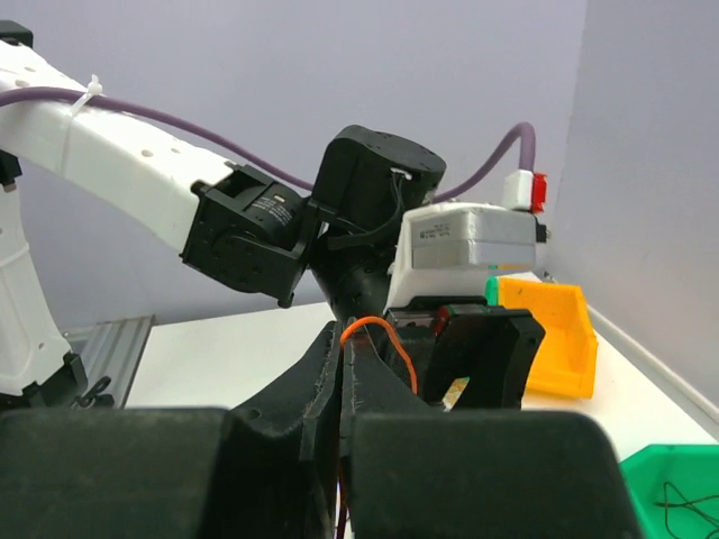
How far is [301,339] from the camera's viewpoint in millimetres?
698

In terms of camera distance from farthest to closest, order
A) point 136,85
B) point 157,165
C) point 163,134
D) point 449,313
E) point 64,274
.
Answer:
point 64,274 → point 136,85 → point 163,134 → point 157,165 → point 449,313

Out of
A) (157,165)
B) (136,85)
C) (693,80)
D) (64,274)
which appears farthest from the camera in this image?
(64,274)

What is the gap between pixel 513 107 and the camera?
0.720 m

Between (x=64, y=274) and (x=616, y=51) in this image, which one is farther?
(x=64, y=274)

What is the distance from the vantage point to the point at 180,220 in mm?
280

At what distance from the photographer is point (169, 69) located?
23.54 inches

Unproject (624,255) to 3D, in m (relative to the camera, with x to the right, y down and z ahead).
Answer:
(0.405, -0.027, 0.680)

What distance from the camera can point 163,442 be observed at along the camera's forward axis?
3.2cm

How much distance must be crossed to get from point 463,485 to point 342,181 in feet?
0.795

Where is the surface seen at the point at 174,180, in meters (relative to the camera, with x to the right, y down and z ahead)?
(-0.115, -0.057, 0.271)

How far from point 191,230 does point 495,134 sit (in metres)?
0.600

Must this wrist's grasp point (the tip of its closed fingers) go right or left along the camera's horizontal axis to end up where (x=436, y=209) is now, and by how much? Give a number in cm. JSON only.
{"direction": "right", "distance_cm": 3.9}

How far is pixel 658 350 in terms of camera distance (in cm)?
63.7

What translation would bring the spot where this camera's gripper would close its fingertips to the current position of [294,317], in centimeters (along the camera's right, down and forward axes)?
(-10.8, 5.6, 60.6)

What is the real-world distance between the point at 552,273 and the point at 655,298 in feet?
0.806

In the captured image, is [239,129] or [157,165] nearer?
[157,165]

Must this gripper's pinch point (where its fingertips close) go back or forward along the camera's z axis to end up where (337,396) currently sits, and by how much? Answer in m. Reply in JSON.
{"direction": "back", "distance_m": 0.061}

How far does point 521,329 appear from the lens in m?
0.228

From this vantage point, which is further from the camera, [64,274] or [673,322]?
[64,274]

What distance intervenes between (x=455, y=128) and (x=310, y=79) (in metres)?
0.244

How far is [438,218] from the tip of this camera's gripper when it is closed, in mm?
75

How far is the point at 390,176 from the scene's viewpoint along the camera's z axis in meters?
0.246

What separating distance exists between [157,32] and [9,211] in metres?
0.344

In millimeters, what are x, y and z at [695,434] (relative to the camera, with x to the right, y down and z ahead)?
(393, 189, 515)

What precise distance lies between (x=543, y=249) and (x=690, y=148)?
356 mm

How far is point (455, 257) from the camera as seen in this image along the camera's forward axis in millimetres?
187
